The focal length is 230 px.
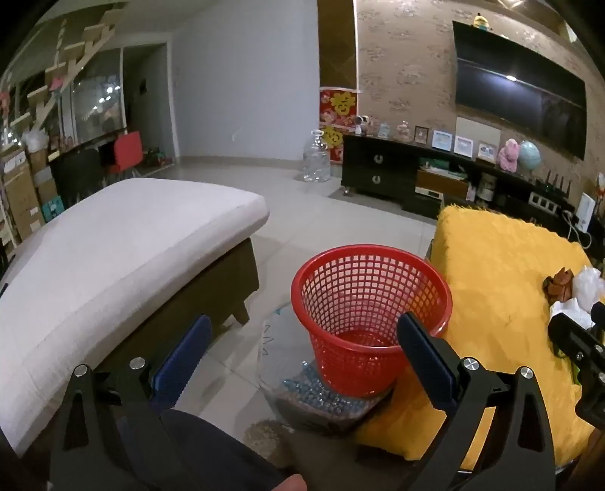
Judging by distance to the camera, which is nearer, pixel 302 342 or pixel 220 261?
pixel 302 342

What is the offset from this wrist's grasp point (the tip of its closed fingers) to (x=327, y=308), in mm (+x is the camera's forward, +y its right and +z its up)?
(257, 42, -63)

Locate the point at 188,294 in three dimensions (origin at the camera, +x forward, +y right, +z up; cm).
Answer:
(41.9, -22.7, -8.5)

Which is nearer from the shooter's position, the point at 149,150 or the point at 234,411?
the point at 234,411

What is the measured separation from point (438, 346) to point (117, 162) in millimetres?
2352

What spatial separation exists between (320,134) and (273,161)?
0.708m

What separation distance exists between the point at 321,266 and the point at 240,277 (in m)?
0.288

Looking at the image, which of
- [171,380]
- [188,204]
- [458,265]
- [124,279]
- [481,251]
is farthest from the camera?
[188,204]

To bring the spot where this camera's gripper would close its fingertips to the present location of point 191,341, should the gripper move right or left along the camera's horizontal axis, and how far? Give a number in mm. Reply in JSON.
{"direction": "left", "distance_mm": 46}

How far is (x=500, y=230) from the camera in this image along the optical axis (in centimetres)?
43.5

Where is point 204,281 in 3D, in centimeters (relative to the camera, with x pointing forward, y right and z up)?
(45.6, -20.5, -6.3)

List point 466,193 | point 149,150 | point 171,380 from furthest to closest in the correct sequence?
point 149,150
point 466,193
point 171,380

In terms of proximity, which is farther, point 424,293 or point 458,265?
point 458,265

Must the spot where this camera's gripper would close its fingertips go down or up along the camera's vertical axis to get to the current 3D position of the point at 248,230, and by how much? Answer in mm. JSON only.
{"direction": "up", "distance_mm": 81}

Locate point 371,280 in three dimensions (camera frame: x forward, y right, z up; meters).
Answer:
(0.383, 0.116, -0.050)

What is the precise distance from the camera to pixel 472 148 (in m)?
1.051

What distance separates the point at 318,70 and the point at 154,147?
3229 millimetres

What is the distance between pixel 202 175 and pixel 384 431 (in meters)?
2.645

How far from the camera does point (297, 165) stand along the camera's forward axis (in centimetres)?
218.1

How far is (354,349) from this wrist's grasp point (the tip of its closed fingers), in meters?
0.108

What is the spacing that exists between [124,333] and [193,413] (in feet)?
1.123

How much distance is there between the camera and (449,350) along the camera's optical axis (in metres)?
0.072

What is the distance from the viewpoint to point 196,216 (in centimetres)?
41.9

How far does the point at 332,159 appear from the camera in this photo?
194.0cm

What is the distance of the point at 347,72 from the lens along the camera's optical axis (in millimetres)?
1450

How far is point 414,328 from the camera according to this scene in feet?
0.300

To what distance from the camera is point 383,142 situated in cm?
127.6
